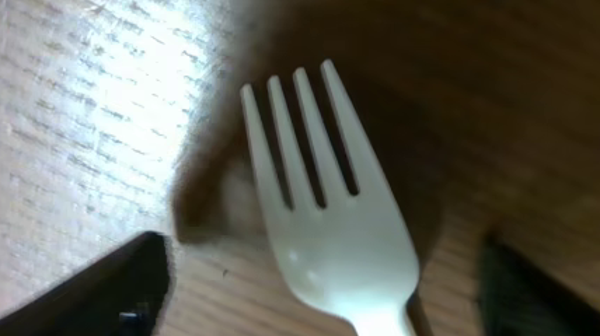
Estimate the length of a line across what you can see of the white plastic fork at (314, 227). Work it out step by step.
Real span ≈ 2.7 cm
Edge pixels: (270, 242), (394, 201)
Span in the image = √((394 − 270)² + (242 − 201)²) = 131 px
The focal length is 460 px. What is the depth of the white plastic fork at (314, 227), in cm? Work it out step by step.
Distance from the camera = focal length × real span ÷ span in the image = 460 × 2.7 ÷ 131 = 9.5 cm
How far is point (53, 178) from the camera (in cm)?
10.0
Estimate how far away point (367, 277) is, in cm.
8.9
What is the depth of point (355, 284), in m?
0.09
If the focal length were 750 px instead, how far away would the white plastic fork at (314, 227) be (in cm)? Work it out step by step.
Distance from the camera = focal length × real span ÷ span in the image = 750 × 2.7 ÷ 131 = 15.5 cm
